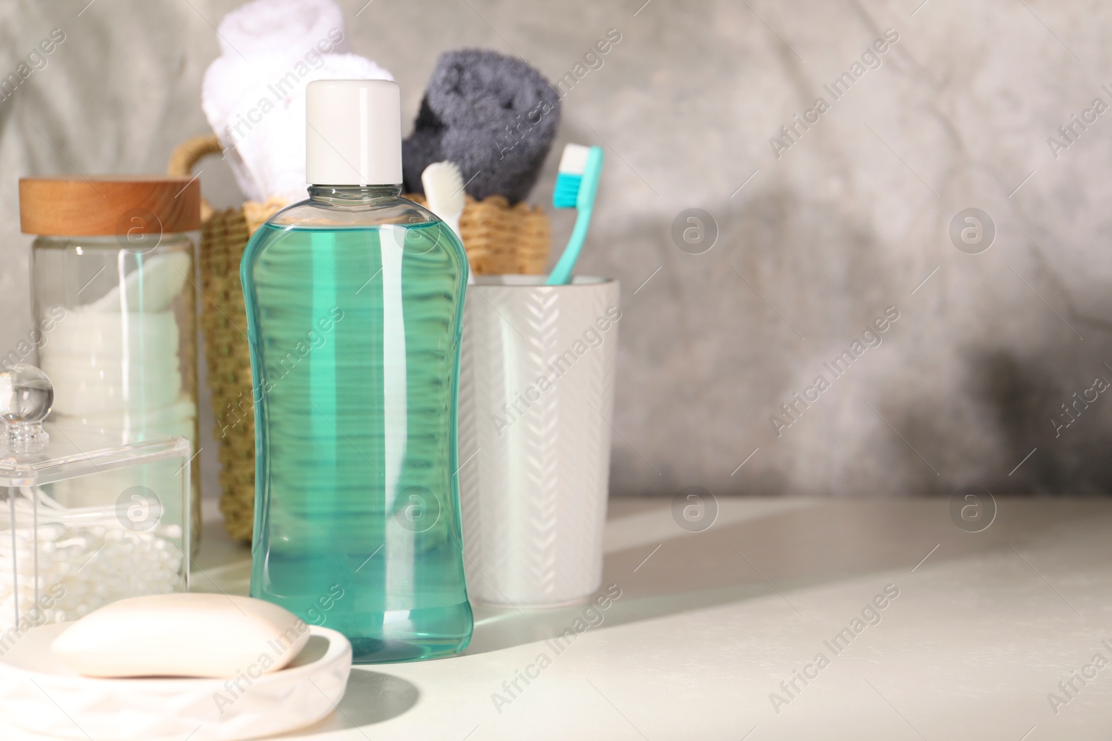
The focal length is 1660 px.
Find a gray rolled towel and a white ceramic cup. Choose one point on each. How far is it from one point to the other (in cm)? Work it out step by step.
Gray rolled towel: pixel (484, 123), depth ≈ 66.6 cm
White ceramic cup: pixel (536, 435), depth ≈ 63.6 cm
Offset in the image plane ≈ 12.6 cm
Depth offset = 66.6 - 63.6 = 3.0 cm
Distance = √(offset in the image plane² + depth offset²) = √(12.6² + 3.0²) = 13.0 cm
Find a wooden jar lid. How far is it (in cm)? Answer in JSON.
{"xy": [108, 205], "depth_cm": 64.9}
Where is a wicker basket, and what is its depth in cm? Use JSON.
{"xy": [229, 316], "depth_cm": 69.5}
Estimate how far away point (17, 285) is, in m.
0.801
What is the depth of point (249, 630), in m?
0.518
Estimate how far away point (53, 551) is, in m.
0.574
